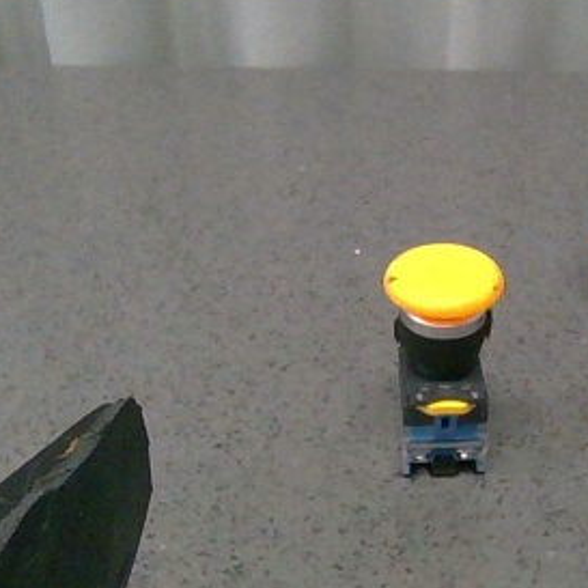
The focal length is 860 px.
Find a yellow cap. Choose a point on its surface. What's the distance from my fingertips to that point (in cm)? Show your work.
Where the fingertips would meet: pixel (481, 420), depth ≈ 10.2 cm
Yellow cap: pixel (434, 281), depth ≈ 27.8 cm
Forward = object depth − fingertip depth = 27.8 − 10.2 = 17.6 cm
Right of the fingertips ≈ 0.0 cm
Down from the fingertips ≈ -0.8 cm
Distance = √(forward² + right² + down²) = √(17.6² + 0.0² + (-0.8)²) = 17.6 cm
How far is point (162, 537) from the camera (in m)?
0.277
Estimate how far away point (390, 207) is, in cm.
47.6
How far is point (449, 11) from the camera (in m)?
0.666
